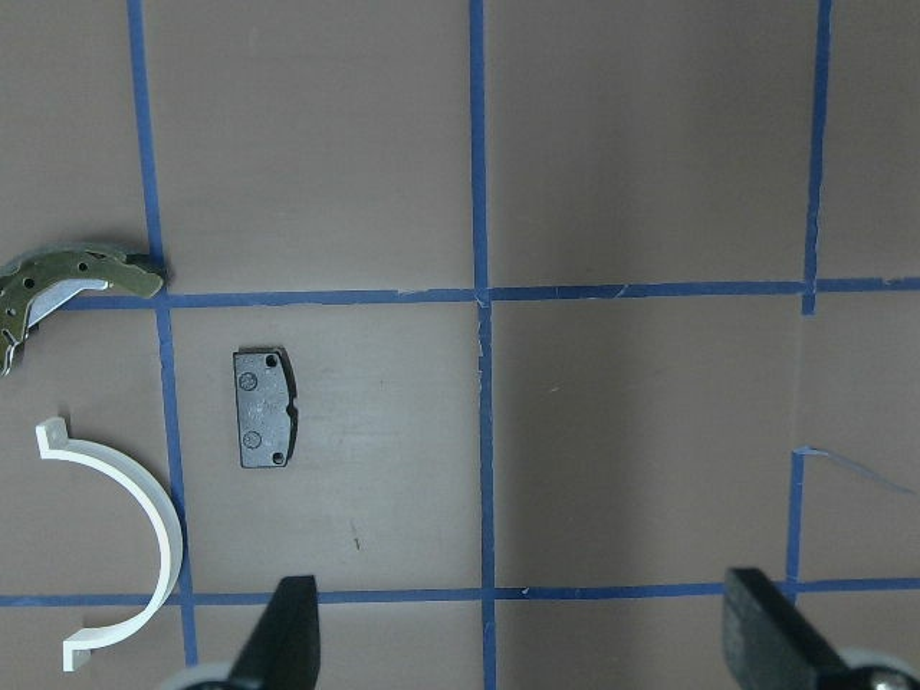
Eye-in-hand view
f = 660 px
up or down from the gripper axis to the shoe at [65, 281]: up
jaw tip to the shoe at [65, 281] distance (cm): 44.2
